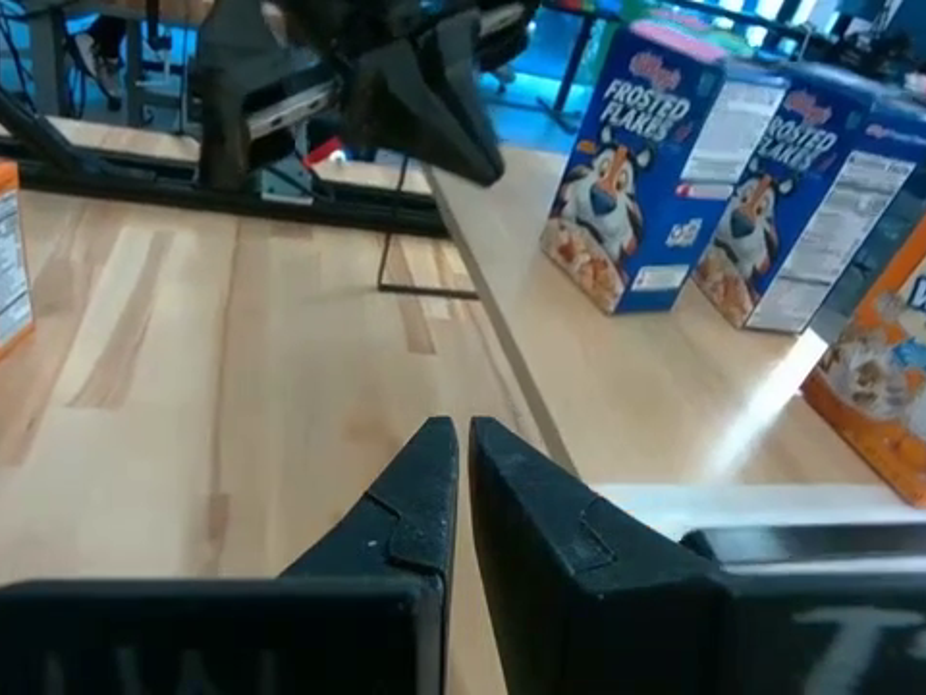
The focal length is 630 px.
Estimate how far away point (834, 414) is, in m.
0.28
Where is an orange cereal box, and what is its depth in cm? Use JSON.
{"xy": [923, 383], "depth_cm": 24.0}
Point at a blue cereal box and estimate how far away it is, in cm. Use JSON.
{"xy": [849, 138], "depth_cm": 27.7}
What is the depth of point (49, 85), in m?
1.62
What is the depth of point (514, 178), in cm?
45.4
